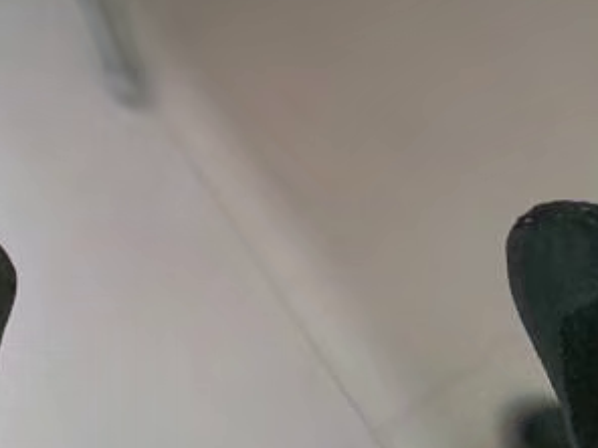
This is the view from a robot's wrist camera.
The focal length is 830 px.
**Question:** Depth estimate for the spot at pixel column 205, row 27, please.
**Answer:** ~83.5 cm

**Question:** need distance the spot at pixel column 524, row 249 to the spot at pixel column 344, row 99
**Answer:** ~75.2 cm

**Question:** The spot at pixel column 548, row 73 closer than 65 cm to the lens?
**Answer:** No

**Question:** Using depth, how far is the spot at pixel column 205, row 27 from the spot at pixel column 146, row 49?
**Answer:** ~6.5 cm

